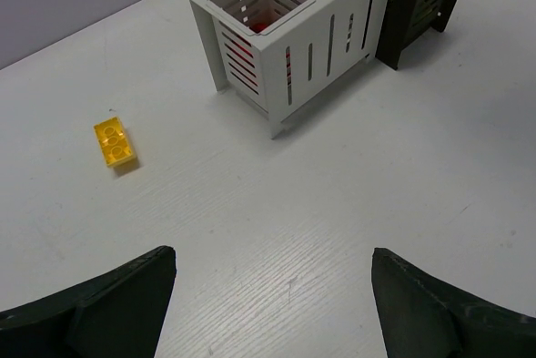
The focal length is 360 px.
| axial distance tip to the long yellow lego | 25 cm |
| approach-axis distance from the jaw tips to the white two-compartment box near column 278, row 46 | 24 cm |
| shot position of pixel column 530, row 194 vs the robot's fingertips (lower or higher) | higher |
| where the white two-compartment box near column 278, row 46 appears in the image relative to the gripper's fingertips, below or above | above |
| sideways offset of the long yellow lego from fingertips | 20 cm left |
